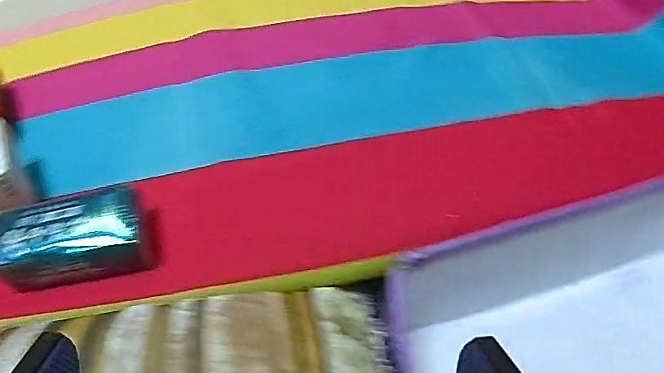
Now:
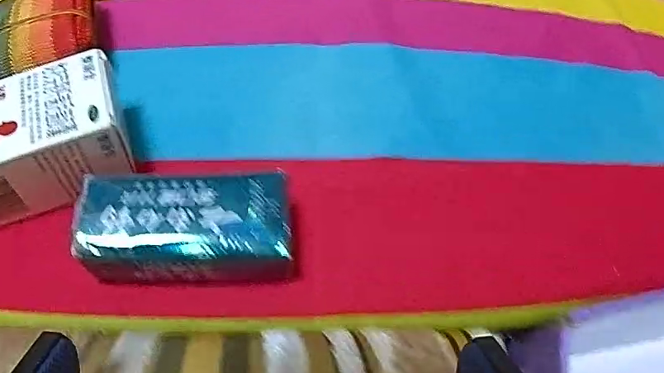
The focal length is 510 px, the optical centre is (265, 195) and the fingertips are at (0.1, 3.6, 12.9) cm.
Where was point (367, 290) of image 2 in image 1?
[212, 267]
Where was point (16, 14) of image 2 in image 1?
out of view
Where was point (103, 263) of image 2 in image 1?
[13, 275]
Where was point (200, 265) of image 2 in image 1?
[80, 265]
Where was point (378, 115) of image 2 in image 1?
[224, 130]
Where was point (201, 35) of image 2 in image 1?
[84, 96]
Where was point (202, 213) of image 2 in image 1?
[70, 224]
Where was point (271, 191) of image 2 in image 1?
[121, 200]
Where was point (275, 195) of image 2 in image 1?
[124, 203]
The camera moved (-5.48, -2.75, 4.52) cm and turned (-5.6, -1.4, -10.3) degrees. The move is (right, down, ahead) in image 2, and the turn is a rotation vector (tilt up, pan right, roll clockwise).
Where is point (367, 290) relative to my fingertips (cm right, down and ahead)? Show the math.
Same point in image 1: (212, 267)
Lens distortion: small
Corrected for the turn = (212, 267) rotated by (5.6, 1.4, 10.3) degrees = (217, 207)
Parallax in x = 217 − 367 = -150 px
Pixels from centre = 217 − 265 = -48 px
Depth = (focal length × move right − pixels from centre × move ahead) / parallax = (510 × (-5.48) − (-48) × 4.52) / (-150) = (-2794.8 − (-216.96)) / (-150) = -2577.84 / (-150) = 17.2 cm
Right of the camera = (x − centre x) × depth / focal length = (367 − 265) × 17.2 / 510 = 3.4 cm
Down from the camera = (y − centre y) × depth / focal length = (290 − 195) × 17.2 / 510 = 3.2 cm
From the fingertips = (right, down, depth) − fingertips = (3.4, 3.2, 17.2) − (0.1, 3.6, 12.9) = (3.3, -0.4, 4.3) cm
Between the fingers? no
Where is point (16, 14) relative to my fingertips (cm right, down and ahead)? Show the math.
Same point in image 1: out of view, so can't triangulate
Depth by eye ≈ 19.9 cm
Right of the camera ≈ -11.2 cm
Down from the camera ≈ -8.2 cm
From the fingertips = (right, down, depth) − fingertips = (-11.2, -8.2, 19.9) − (0.1, 3.6, 12.9) = (-11.3, -11.8, 7.0) cm
Between the fingers? no
